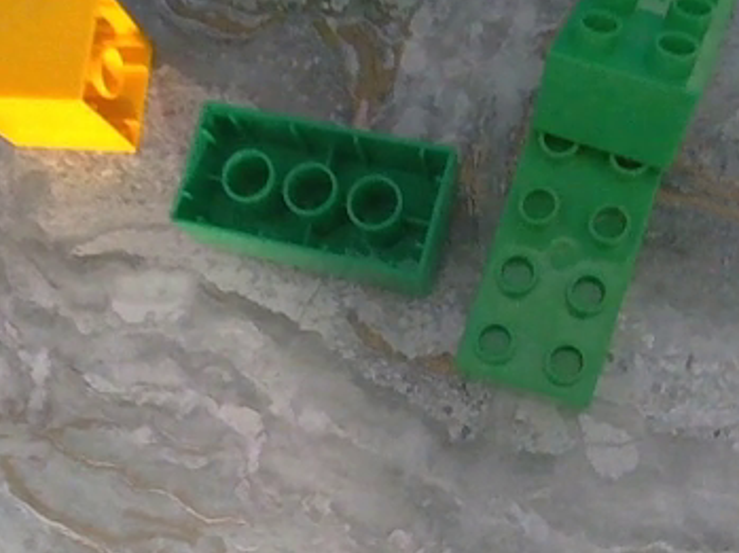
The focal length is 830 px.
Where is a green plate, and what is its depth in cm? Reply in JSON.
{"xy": [549, 287], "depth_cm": 18.6}
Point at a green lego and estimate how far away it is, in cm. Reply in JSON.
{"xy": [312, 200], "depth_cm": 20.6}
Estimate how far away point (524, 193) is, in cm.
18.4
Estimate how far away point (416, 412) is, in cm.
20.7
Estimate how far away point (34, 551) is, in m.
0.223
